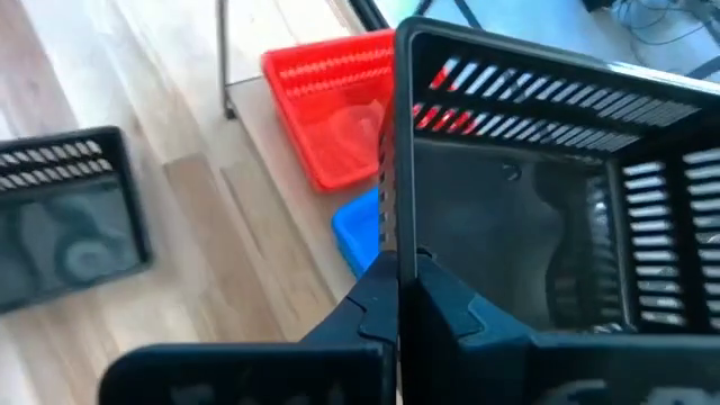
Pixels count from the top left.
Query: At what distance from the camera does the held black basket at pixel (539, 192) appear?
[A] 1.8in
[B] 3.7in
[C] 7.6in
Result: C
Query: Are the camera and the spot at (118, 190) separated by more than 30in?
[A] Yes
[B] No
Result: B
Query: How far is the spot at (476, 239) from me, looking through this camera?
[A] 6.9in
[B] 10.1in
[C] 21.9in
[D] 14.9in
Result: A
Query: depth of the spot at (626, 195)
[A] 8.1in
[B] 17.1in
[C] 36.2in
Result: A
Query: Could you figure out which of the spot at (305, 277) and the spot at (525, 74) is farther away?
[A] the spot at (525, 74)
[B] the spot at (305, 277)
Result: B
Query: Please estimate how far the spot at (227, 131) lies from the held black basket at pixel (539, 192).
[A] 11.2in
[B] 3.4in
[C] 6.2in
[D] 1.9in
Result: A
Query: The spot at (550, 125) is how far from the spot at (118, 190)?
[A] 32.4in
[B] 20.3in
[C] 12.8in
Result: C
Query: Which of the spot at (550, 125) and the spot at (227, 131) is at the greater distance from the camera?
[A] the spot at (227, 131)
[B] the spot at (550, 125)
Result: A
